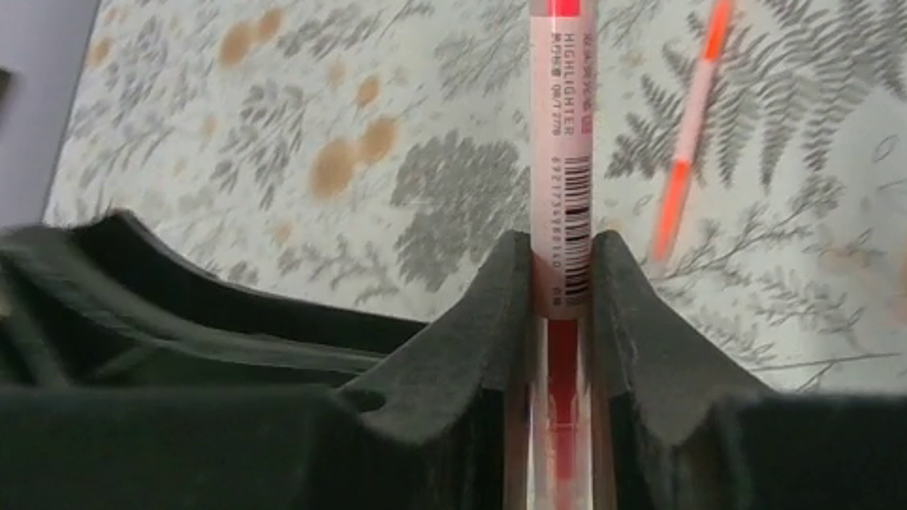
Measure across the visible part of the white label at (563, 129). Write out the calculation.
Physical span ≈ 4.6 cm
Edge pixels: (563, 17), (563, 317)
Apparent span = 317 - 17 = 300 px
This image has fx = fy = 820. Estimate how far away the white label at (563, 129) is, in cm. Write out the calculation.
Distance = focal length × physical span / apparent span = 820 × 4.6 / 300 = 12.6 cm
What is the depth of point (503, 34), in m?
0.466
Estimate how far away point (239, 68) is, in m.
0.612
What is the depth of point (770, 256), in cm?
33.8
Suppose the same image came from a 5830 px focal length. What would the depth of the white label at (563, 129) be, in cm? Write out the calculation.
Distance = focal length × physical span / apparent span = 5830 × 4.6 / 300 = 89.4 cm
